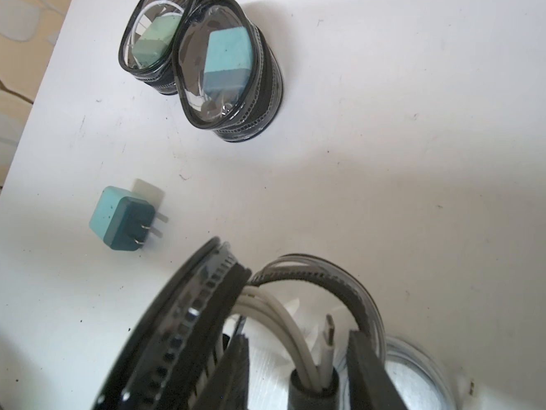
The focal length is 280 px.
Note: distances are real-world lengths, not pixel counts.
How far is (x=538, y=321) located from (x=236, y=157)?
199 millimetres

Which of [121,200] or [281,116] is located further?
[121,200]

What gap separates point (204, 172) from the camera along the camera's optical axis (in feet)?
0.766

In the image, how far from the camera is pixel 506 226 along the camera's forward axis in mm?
132

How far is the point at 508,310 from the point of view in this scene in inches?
4.97

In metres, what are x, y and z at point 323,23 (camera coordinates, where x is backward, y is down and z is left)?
(-0.204, -0.129, -0.039)

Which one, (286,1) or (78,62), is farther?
(78,62)

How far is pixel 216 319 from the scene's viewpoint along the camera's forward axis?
3.84 inches

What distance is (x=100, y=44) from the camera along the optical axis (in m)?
0.364

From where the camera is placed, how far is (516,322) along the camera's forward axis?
0.408 feet

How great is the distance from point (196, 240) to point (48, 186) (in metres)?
0.247

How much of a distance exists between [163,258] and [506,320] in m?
0.229

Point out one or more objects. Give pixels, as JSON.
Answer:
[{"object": "coiled cable", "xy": [277, 314]}]

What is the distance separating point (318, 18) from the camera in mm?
207

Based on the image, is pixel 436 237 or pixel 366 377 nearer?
pixel 366 377

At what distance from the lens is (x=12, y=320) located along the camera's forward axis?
32.5 centimetres

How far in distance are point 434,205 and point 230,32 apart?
0.171m

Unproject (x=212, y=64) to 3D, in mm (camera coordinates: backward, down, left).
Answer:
(-200, -95, 43)
